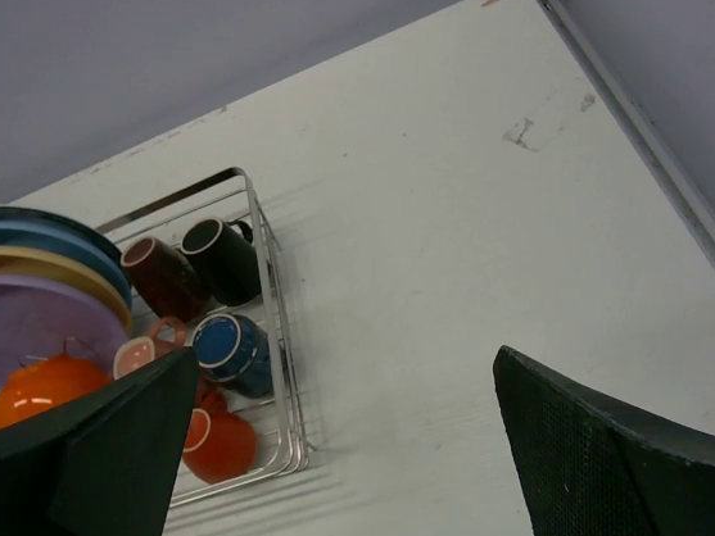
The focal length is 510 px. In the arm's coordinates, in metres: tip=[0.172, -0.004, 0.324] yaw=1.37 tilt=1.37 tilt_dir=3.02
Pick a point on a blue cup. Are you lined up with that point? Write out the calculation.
Blue cup: pixel (229, 343)
Where the gripper would land if lowered straight down: (480, 477)
Gap right in the picture ≈ -0.183 m
Gap up in the picture ≈ 0.103 m
Picture right, in the arm's axes = (cos(yaw), sin(yaw)) = (cos(1.37), sin(1.37)) = (0.199, 0.980)
Picture up, in the arm's axes = (-sin(yaw), cos(yaw)) = (-0.980, 0.199)
Move = gap right · picture right + gap up · picture up = -0.183 · (0.199, 0.980) + 0.103 · (-0.980, 0.199) = (-0.137, -0.159) m
Target = tip + move = (0.172, -0.004) + (-0.137, -0.159) = (0.035, -0.163) m
Length of the move = √((-0.137)² + (-0.159)²) = 0.210 m
Lined up (within 0.02 m)? 0.210 ≥ 0.02, so no
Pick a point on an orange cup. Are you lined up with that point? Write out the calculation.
Orange cup: pixel (221, 441)
Where the gripper would land if lowered straight down: (480, 477)
Gap right in the picture ≈ -0.203 m
Gap up in the picture ≈ 0.029 m
Picture right, in the arm's axes = (cos(yaw), sin(yaw)) = (cos(1.37), sin(1.37)) = (0.199, 0.980)
Picture up, in the arm's axes = (-sin(yaw), cos(yaw)) = (-0.980, 0.199)
Move = gap right · picture right + gap up · picture up = -0.203 · (0.199, 0.980) + 0.029 · (-0.980, 0.199) = (-0.069, -0.193) m
Target = tip + move = (0.172, -0.004) + (-0.069, -0.193) = (0.103, -0.197) m
Length of the move = √((-0.069)² + (-0.193)²) = 0.205 m
Lined up (within 0.02 m)? 0.205 ≥ 0.02, so no
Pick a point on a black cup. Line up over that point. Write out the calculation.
Black cup: pixel (223, 258)
Where the gripper would land if lowered straight down: (480, 477)
Gap right in the picture ≈ -0.209 m
Gap up in the picture ≈ 0.199 m
Picture right, in the arm's axes = (cos(yaw), sin(yaw)) = (cos(1.37), sin(1.37)) = (0.199, 0.980)
Picture up, in the arm's axes = (-sin(yaw), cos(yaw)) = (-0.980, 0.199)
Move = gap right · picture right + gap up · picture up = -0.209 · (0.199, 0.980) + 0.199 · (-0.980, 0.199) = (-0.237, -0.165) m
Target = tip + move = (0.172, -0.004) + (-0.237, -0.165) = (-0.065, -0.169) m
Length of the move = √((-0.237)² + (-0.165)²) = 0.289 m
Lined up before moving (within 0.02 m)? 0.289 ≥ 0.02, so no
